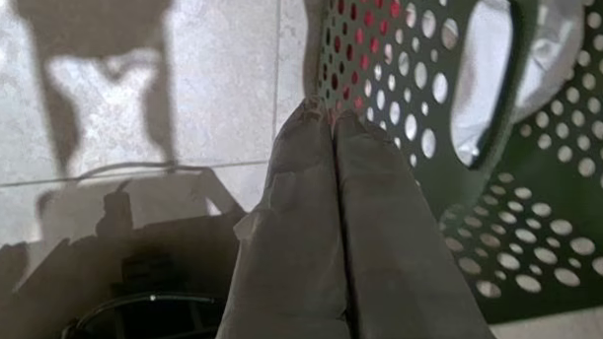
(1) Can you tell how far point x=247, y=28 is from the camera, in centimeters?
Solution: 70.9cm
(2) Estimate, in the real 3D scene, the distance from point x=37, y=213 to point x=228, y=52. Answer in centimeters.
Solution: 27.2cm
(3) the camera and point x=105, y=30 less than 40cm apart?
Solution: no
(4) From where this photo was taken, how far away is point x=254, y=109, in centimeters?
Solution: 74.3cm
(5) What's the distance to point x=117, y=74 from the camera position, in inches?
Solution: 26.1in
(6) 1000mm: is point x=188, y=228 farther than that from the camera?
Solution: no
